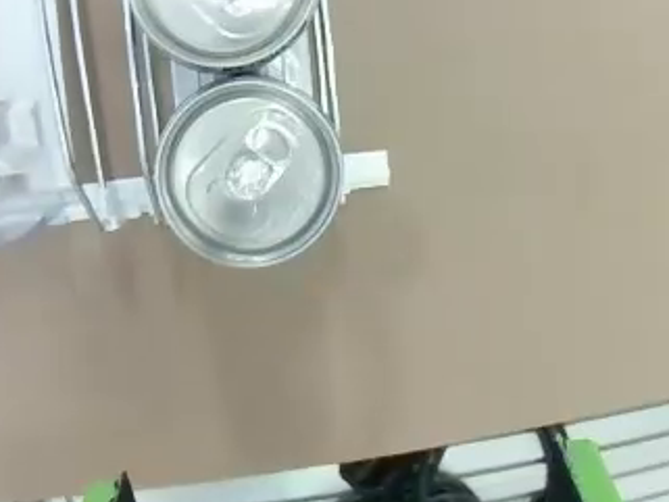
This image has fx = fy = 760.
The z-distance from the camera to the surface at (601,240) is 39.1 cm.
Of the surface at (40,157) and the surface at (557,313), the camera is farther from the surface at (557,313).
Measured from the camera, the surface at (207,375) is 38.6 cm away.
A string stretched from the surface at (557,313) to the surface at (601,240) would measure 4.6 cm.
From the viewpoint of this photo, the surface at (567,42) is 36.4 cm away.
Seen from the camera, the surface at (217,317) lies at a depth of 37.9 cm.
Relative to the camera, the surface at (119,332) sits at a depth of 37.5 cm.
